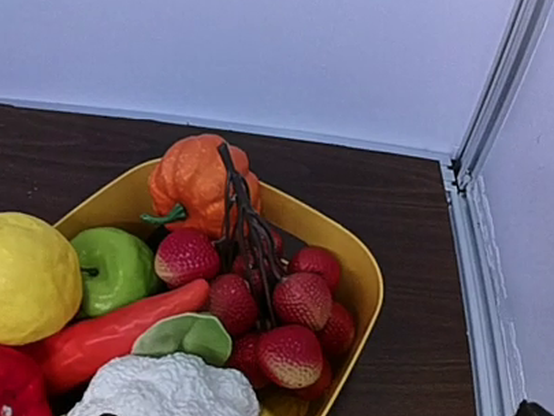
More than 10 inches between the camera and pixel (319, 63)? yes
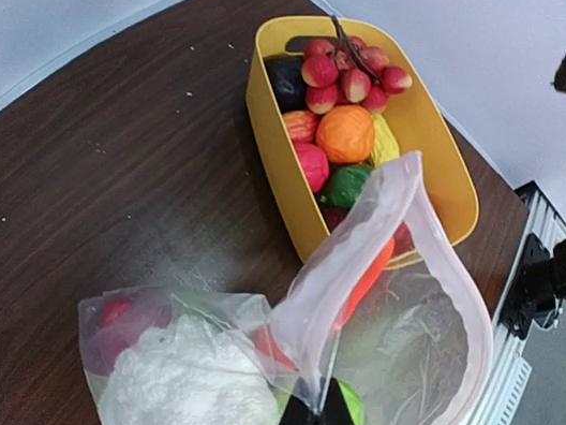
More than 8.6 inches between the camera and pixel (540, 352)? yes
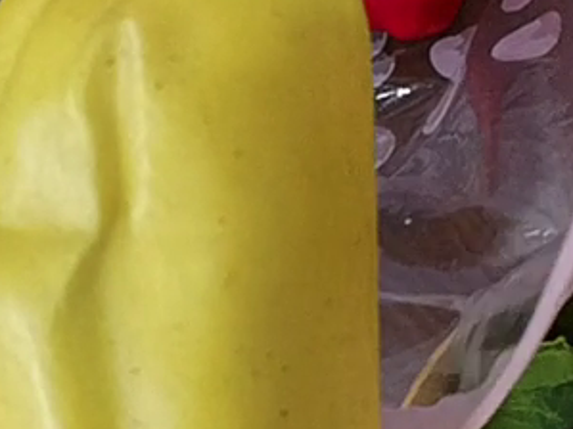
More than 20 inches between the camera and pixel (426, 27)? no
